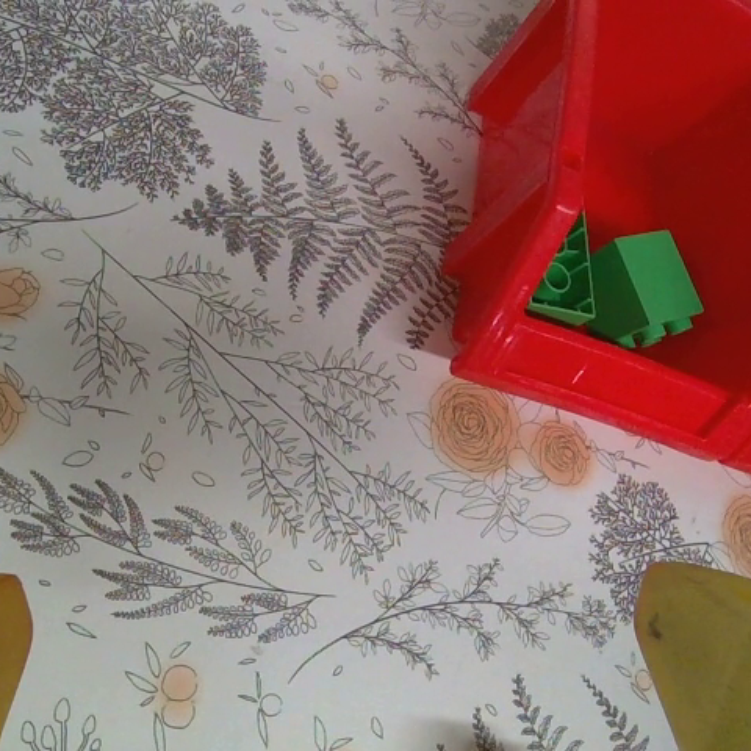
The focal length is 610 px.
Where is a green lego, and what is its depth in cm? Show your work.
Pixel: (646, 296)
Edges: (614, 240), (655, 341)
Apparent size = √((655 - 614)² + (341 - 240)²) = 109 px
True size ≈ 4.4 cm
Depth = focal length × true size / apparent size = 610 × 4.4 / 109 = 24.6 cm
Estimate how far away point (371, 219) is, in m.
0.25
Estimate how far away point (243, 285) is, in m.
0.23
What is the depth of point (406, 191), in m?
0.26
